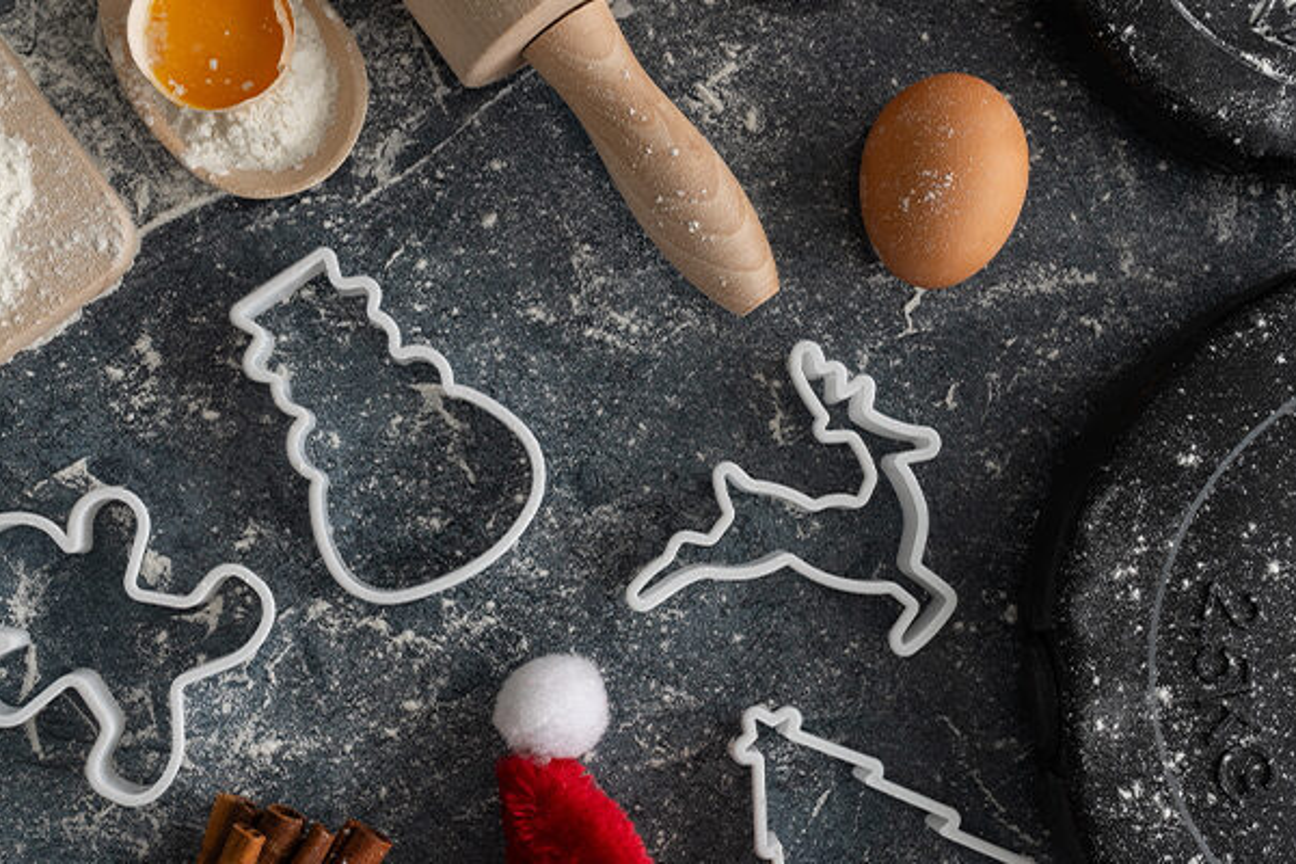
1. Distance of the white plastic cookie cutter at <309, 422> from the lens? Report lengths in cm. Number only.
39.8
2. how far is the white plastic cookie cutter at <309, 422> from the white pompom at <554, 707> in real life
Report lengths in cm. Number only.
10.0
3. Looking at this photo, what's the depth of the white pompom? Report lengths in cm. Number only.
40.0
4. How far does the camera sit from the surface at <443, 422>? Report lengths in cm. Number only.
41.6
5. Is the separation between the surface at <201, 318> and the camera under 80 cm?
yes
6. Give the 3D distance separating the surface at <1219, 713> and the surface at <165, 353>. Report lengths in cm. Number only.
30.4
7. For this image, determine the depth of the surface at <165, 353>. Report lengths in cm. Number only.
40.7
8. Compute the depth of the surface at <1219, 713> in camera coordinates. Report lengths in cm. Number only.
40.8
